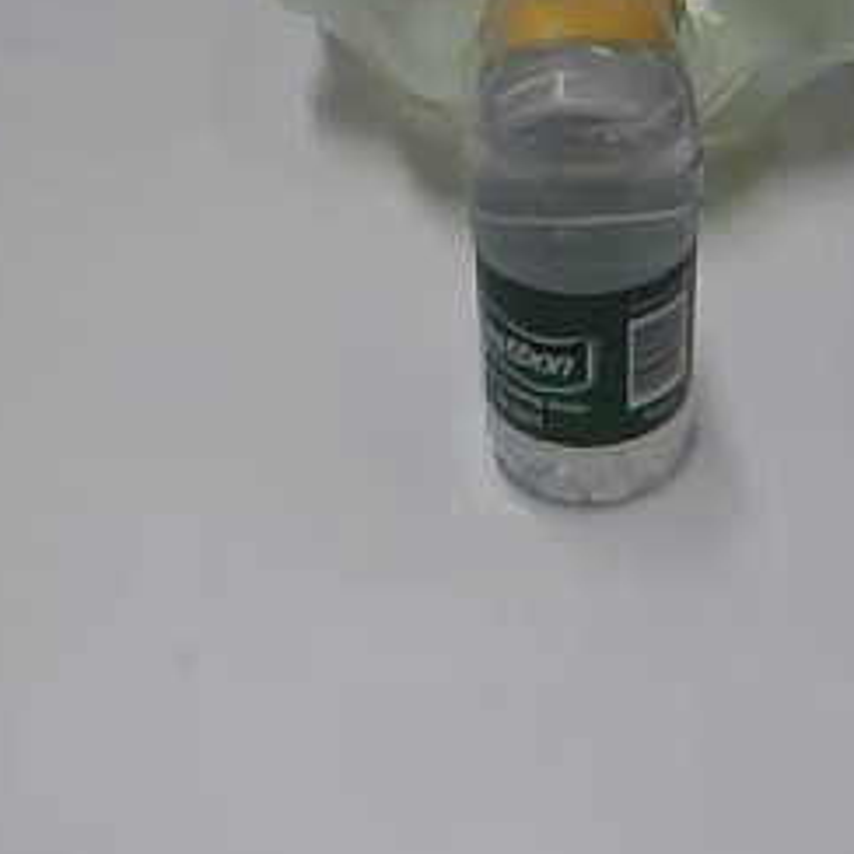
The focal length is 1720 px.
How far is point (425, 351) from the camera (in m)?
0.522
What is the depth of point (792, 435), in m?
0.496
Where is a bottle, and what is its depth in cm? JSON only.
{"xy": [582, 117], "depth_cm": 39.5}
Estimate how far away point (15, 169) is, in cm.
58.7
